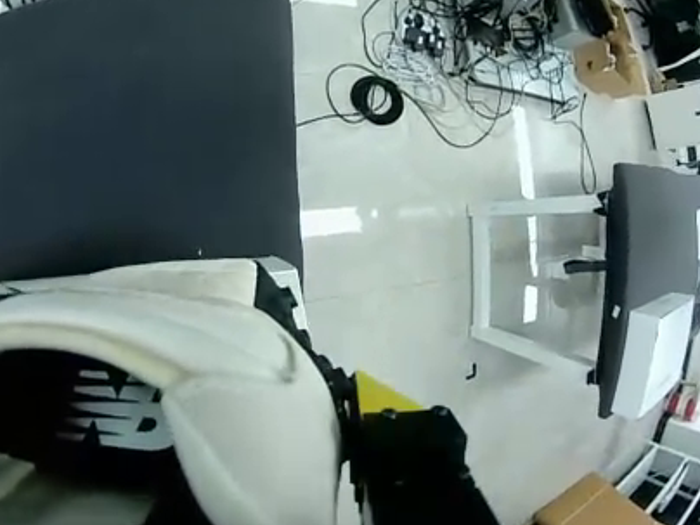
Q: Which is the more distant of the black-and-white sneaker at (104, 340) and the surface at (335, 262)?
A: The surface at (335, 262) is further.
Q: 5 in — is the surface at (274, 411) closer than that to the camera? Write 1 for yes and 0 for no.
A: 1
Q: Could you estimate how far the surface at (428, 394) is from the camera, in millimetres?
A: About 1460 mm from the camera.
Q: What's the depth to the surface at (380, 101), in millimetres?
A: I'd estimate 1273 mm.
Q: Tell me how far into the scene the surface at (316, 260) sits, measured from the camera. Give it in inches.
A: The surface at (316, 260) sits about 49.0 in away.
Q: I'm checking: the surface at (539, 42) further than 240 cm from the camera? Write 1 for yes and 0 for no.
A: 0
